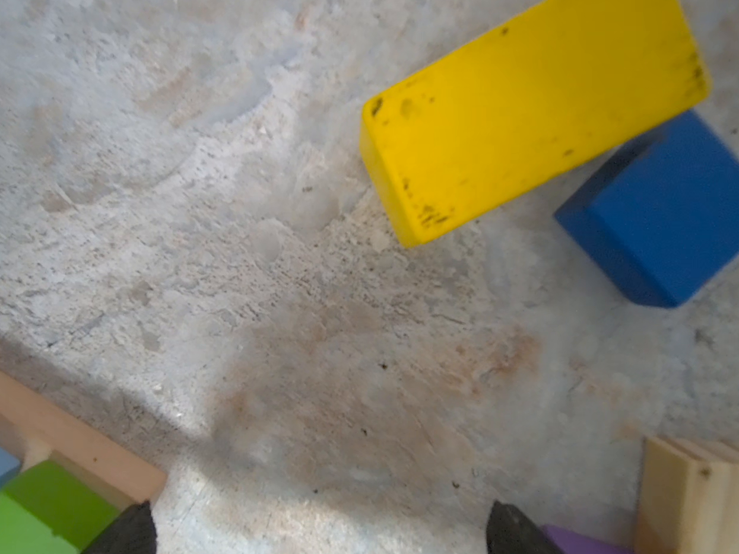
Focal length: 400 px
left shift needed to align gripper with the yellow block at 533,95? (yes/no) No.
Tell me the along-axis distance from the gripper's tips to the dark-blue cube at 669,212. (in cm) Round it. The fingertips would draw even with the dark-blue cube at 669,212 after a forward move of 2 centimetres.
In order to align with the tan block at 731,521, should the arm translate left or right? To bring the tool in line with the tan block at 731,521, nudge it right.
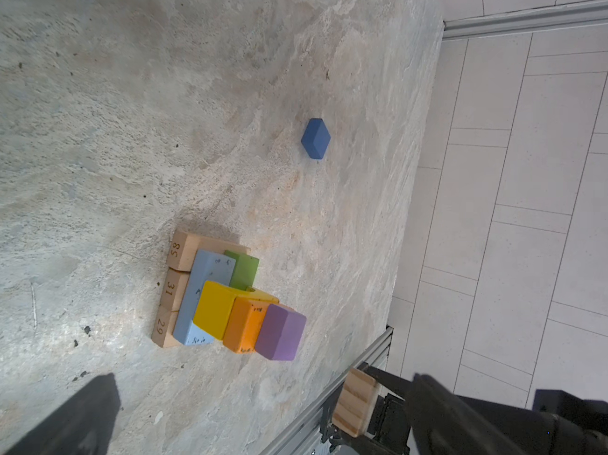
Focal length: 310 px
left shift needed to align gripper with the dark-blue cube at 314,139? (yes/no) No.
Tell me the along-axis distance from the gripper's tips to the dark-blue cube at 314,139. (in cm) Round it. The fingertips would draw even with the dark-blue cube at 314,139 after a forward move of 26 centimetres.
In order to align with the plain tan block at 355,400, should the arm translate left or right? To bring the tool in line with the plain tan block at 355,400, nudge it right.
